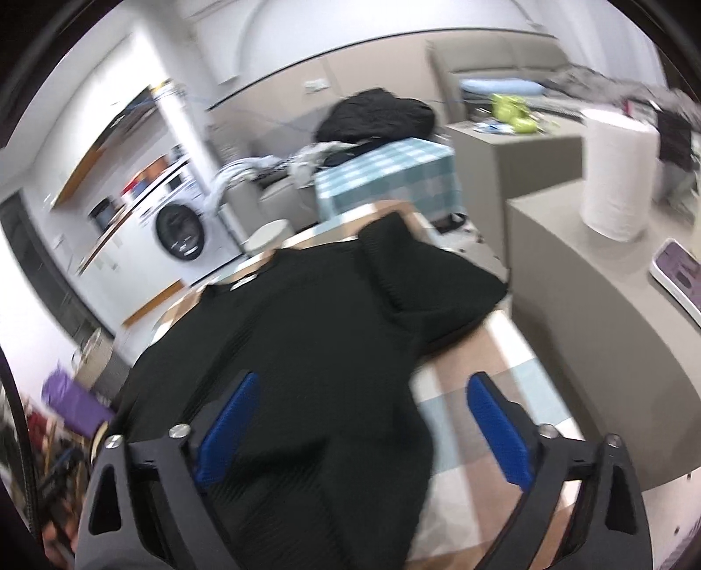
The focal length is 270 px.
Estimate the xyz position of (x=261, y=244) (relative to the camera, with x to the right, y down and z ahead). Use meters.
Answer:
(-0.547, -0.329, 1.378)

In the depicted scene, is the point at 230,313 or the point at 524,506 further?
the point at 230,313

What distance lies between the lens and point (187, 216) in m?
1.589

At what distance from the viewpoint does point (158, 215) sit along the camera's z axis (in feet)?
4.903

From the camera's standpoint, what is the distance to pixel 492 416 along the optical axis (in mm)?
84

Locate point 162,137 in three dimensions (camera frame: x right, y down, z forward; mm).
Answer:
(-1740, -1466, 1511)

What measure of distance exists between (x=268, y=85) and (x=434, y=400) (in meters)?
2.597

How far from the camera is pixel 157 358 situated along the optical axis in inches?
16.05

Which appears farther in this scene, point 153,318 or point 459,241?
point 153,318

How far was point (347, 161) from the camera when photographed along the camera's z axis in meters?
1.331

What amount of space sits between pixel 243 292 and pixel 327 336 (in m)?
0.242

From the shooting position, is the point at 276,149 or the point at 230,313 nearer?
the point at 230,313

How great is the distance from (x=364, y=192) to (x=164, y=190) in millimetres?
1569

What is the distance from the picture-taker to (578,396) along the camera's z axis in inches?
10.33

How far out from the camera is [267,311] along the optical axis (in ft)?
1.235

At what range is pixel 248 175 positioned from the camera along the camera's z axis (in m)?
1.430

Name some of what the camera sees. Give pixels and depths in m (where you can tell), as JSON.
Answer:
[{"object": "paper roll", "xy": [618, 176]}, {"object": "grey cabinet", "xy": [570, 272], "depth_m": 0.228}, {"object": "sweater", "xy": [307, 351], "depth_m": 0.291}, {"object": "table", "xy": [482, 364], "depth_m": 0.216}]

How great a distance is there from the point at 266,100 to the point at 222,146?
0.693 m
